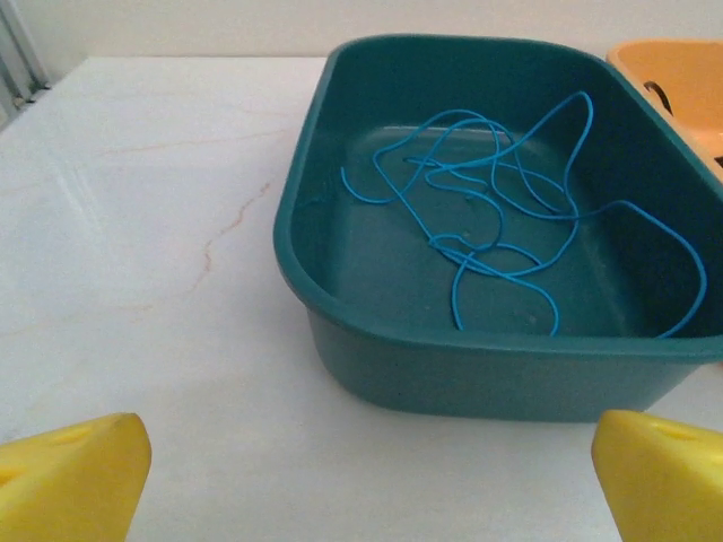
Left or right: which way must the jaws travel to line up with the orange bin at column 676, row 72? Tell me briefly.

The orange bin at column 676, row 72? right.

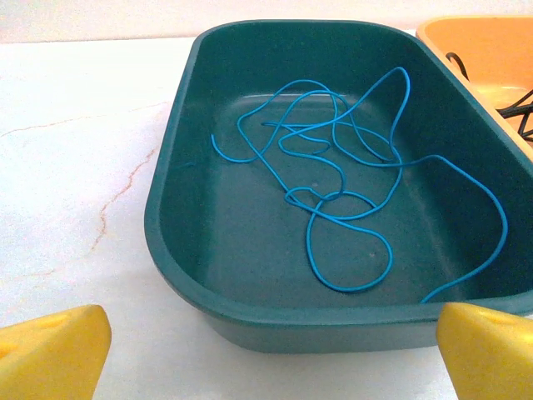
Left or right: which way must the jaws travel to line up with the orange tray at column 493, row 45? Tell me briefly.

The orange tray? right.

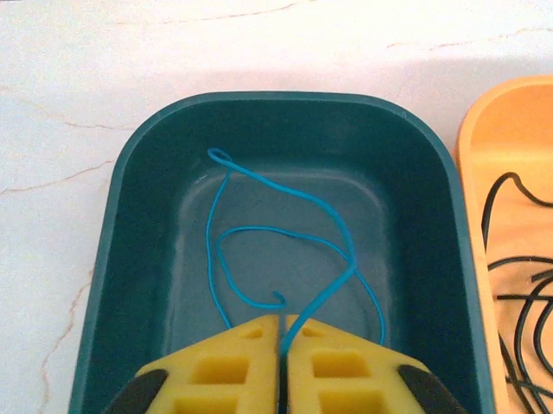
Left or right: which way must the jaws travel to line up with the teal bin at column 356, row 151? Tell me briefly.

The teal bin at column 356, row 151? right.

